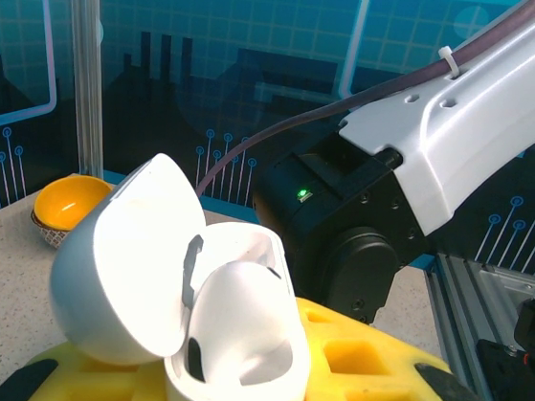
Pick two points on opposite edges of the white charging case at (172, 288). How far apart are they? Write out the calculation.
Actual size: about 4.4 cm
Edge pixels: (80, 222), (306, 384)
Size in the image = sqrt((306 - 80)^2 + (384 - 222)^2) = 278 px
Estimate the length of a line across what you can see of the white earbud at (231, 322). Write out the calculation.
Actual size: about 1.7 cm
Edge pixels: (192, 309), (285, 341)
Size in the image = sqrt((285 - 192)^2 + (341 - 309)^2) = 98 px
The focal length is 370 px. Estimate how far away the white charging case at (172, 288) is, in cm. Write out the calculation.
Distance = focal length * actual size / size in the image = 370 * 4.4 / 278 = 5.9 cm
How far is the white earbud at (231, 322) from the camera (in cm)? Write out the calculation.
Distance = focal length * actual size / size in the image = 370 * 1.7 / 98 = 6.4 cm
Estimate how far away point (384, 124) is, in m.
0.181
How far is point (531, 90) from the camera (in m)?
0.168
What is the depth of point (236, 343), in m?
0.061
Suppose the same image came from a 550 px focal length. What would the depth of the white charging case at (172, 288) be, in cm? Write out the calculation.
Distance = focal length * actual size / size in the image = 550 * 4.4 / 278 = 8.7 cm
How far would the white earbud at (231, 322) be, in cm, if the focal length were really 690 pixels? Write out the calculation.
Distance = focal length * actual size / size in the image = 690 * 1.7 / 98 = 12.0 cm
